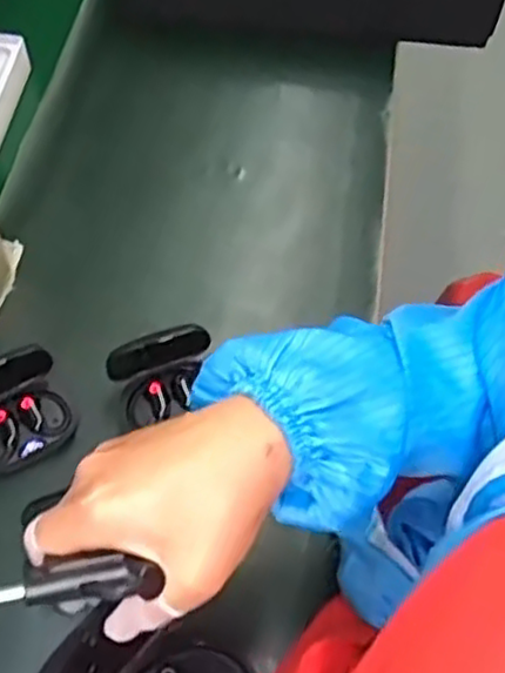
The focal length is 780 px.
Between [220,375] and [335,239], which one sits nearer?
[220,375]

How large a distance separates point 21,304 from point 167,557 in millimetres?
434

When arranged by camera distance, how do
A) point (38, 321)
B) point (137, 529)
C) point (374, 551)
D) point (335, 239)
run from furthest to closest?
point (335, 239) > point (38, 321) > point (374, 551) > point (137, 529)

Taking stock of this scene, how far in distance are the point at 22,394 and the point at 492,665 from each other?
48.5 centimetres

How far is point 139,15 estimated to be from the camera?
81.8 centimetres

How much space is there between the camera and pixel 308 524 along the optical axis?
36.4cm

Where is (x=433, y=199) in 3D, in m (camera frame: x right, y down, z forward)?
(0.396, -0.306, 1.703)

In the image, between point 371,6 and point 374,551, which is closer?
point 374,551

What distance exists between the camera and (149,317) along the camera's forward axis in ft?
2.402

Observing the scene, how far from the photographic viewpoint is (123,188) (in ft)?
2.467

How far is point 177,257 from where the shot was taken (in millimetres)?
751

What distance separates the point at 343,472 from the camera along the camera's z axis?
0.343 m

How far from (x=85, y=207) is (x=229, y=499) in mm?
466

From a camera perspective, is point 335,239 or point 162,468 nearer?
point 162,468

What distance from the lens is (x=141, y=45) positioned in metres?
0.803

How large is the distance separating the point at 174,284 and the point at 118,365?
13.0cm

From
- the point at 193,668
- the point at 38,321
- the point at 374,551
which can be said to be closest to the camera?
the point at 193,668

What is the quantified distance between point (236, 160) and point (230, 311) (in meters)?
0.176

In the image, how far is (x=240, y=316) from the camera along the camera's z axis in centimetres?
73.5

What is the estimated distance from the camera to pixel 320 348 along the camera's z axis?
0.359 meters

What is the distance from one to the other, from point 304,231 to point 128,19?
0.303 metres

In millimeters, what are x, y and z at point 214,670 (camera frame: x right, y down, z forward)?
(-19, 155, 385)

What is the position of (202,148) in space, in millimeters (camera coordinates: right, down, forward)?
(-53, -199, 801)
